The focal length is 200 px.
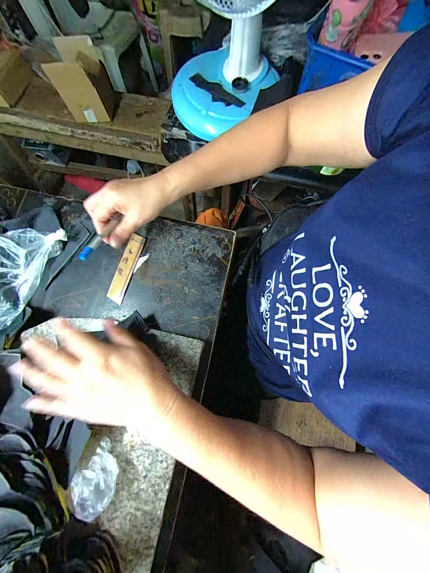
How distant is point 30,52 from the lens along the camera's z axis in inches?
46.55

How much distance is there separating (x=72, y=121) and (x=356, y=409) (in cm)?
119.1

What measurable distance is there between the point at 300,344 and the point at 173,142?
0.589m

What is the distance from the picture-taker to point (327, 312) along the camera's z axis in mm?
209

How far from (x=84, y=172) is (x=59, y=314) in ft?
3.713

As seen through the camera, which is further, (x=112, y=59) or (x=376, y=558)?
(x=112, y=59)

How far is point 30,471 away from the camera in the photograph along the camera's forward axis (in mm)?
220

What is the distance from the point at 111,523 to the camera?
22.8 centimetres

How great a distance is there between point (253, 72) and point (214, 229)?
0.470 metres

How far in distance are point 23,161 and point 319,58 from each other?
143.9 cm

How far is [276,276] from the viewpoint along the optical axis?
1.027ft

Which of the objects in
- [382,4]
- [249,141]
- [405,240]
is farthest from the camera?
[382,4]

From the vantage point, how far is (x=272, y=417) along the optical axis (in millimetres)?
510

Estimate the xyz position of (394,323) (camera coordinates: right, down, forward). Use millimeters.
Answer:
(139, 28, 156)

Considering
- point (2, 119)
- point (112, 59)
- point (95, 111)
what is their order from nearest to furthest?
point (95, 111) < point (2, 119) < point (112, 59)

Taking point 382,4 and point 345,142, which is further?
point 382,4

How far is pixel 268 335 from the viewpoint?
1.009ft

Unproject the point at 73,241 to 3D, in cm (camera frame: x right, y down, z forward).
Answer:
(-24.0, -7.6, 34.1)

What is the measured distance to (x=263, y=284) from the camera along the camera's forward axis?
0.328 m

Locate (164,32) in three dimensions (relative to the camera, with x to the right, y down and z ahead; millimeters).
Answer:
(-294, -1480, 1176)

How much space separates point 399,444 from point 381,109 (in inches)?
11.02

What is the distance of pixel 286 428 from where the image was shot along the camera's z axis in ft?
1.623
